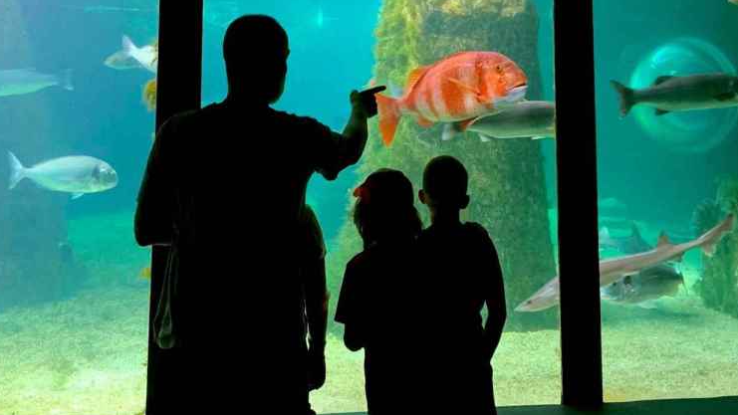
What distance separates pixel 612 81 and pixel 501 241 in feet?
12.3

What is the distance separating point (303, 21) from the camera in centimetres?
5096

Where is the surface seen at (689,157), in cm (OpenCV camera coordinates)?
(1943, -304, 3953)

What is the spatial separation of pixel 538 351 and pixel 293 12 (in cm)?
4109

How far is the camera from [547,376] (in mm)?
5582

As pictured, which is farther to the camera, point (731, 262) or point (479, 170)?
point (731, 262)

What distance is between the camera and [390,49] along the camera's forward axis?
918 centimetres

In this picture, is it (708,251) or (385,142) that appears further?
(708,251)

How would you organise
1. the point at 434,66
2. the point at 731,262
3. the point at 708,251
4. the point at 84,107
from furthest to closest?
the point at 84,107
the point at 731,262
the point at 708,251
the point at 434,66

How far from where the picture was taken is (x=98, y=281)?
17747 millimetres

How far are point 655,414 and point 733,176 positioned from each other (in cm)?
1202

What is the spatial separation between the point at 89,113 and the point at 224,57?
72546 mm

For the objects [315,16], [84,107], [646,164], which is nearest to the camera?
[646,164]

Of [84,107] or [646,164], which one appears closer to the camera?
[646,164]

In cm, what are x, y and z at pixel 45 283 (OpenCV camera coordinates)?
(-798, 187, 1484)

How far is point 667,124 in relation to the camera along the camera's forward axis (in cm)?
2767

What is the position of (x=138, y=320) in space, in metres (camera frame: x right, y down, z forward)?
(-4.89, 2.41, 12.93)

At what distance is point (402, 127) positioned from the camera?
8.72 metres

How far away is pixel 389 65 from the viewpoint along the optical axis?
30.2 feet

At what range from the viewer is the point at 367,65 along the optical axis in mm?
71212

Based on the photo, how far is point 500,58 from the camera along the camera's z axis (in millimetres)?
2708

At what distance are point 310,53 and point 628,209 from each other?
158 ft

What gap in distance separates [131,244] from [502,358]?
1931 centimetres
